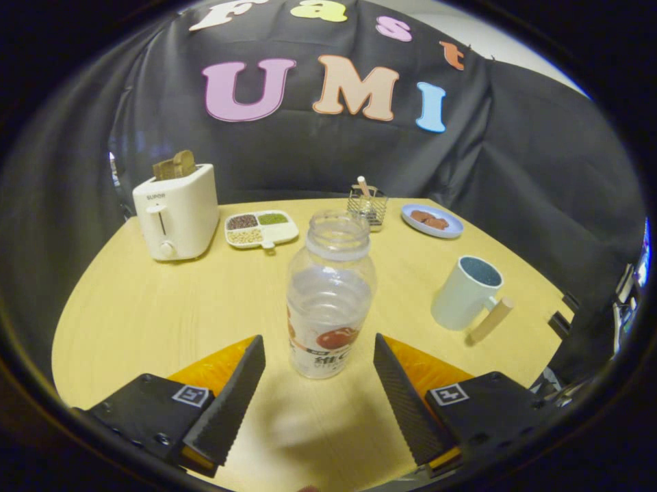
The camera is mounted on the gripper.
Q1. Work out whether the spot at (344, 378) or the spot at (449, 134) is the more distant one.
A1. the spot at (449, 134)

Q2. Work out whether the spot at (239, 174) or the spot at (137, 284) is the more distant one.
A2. the spot at (239, 174)

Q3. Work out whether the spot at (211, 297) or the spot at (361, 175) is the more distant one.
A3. the spot at (361, 175)

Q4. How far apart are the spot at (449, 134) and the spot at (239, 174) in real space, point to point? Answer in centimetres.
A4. ~94.1 centimetres

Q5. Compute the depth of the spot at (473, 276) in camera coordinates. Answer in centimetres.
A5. ~31.1 centimetres

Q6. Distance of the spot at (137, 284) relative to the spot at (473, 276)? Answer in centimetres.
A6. ~56.7 centimetres

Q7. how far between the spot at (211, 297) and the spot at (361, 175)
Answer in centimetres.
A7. ~73.8 centimetres

